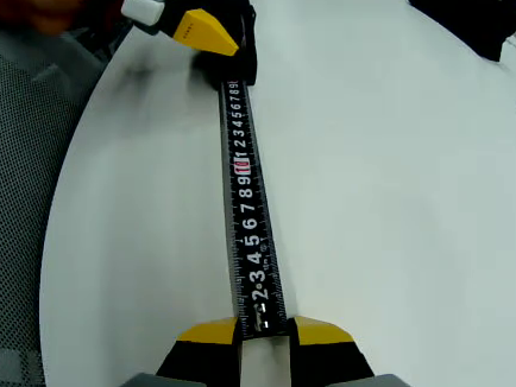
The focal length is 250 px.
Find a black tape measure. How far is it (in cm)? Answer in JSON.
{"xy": [255, 276], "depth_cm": 12.1}
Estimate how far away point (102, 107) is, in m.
0.223
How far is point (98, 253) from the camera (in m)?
0.148
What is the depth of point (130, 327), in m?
0.124
